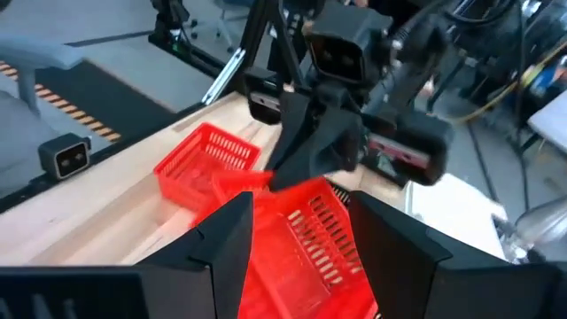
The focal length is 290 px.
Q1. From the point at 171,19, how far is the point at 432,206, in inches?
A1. 31.3 in

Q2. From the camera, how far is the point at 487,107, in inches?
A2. 126.1 in

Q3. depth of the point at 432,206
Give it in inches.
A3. 18.5 in

